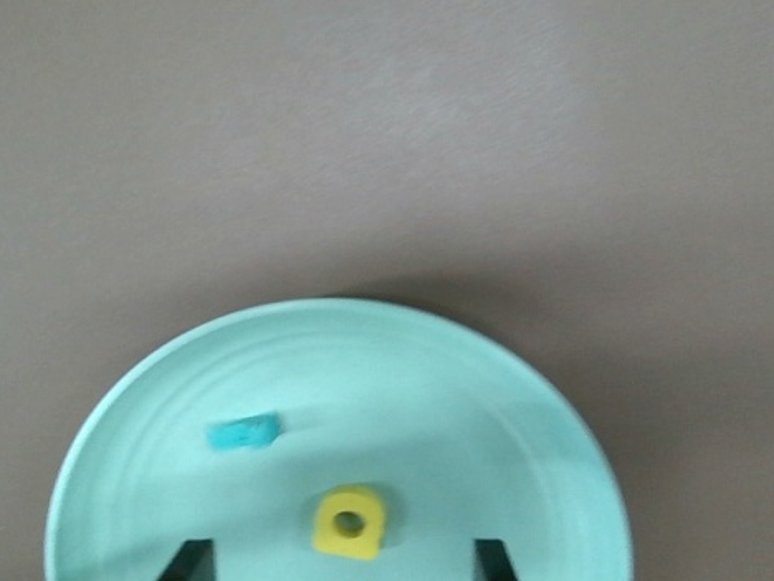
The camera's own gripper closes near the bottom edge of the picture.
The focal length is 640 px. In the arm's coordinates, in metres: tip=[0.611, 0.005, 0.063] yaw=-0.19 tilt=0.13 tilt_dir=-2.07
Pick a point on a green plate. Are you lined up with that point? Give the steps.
Green plate: pixel (396, 399)
Going straight down, the gripper lands at: (361, 465)
Error right in the picture ≈ 0.013 m
Error up in the picture ≈ 0.024 m
Picture right, in the arm's axes = (cos(yaw), sin(yaw)) = (cos(-0.19), sin(-0.19)) = (0.982, -0.189)
Picture up, in the arm's axes = (-sin(yaw), cos(yaw)) = (0.189, 0.982)
Move = error right × picture right + error up × picture up = 0.013 × (0.982, -0.189) + 0.024 × (0.189, 0.982) = (0.017, 0.021) m
Target = tip + move = (0.611, 0.005) + (0.017, 0.021) = (0.628, 0.026) m
Length of the move = √(0.017² + 0.021²) = 0.027 m
Lined up (within 0.02 m)? 0.027 ≥ 0.02, so no
